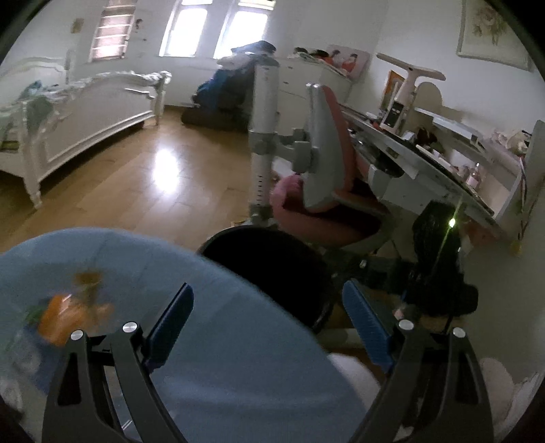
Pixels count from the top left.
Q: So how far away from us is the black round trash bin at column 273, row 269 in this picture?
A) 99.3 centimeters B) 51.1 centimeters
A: B) 51.1 centimeters
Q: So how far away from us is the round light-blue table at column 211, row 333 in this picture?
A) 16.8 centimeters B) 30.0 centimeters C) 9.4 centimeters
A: A) 16.8 centimeters
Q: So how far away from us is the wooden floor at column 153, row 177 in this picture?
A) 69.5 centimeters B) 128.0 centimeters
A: B) 128.0 centimeters
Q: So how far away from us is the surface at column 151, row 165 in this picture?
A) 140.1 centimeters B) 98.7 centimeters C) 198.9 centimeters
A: A) 140.1 centimeters
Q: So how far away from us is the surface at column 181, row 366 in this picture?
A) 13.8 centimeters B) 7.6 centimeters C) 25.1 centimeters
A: A) 13.8 centimeters
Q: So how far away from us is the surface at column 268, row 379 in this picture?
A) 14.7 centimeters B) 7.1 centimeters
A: A) 14.7 centimeters
